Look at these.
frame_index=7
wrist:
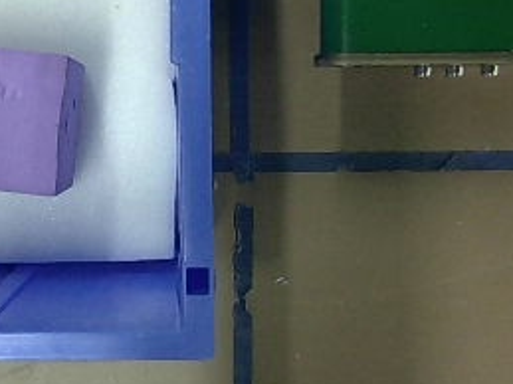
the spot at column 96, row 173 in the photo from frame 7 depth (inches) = 16.6
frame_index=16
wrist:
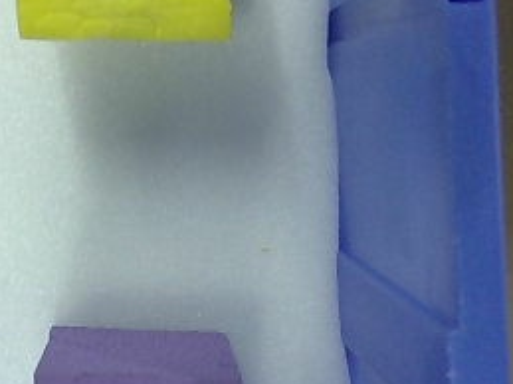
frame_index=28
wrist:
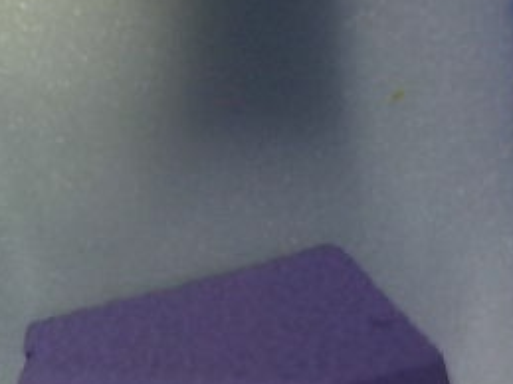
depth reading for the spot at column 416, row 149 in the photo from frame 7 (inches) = 18.7
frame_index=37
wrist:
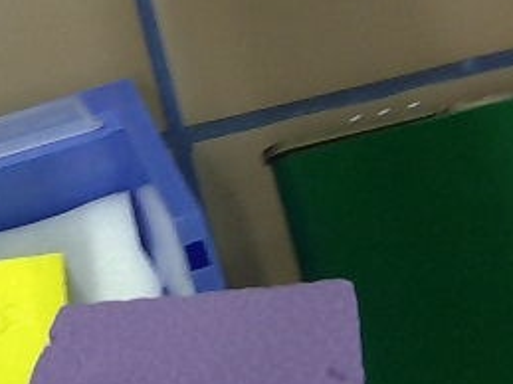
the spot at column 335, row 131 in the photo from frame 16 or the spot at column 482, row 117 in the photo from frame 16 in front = spot at column 482, row 117 in the photo from frame 16
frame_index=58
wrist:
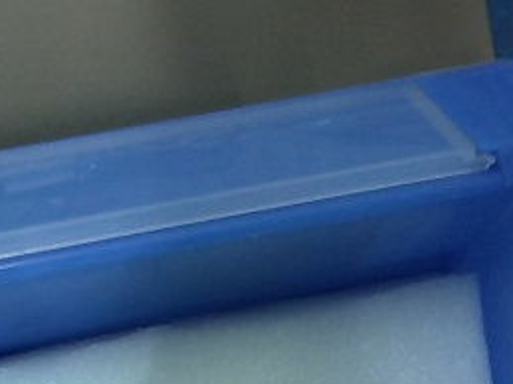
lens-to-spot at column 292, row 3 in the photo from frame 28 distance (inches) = 6.5
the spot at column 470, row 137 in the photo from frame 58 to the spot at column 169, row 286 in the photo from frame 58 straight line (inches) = 3.1
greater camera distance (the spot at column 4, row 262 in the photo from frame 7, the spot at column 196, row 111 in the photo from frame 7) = spot at column 4, row 262 in the photo from frame 7
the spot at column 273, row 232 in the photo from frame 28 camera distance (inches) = 6.8
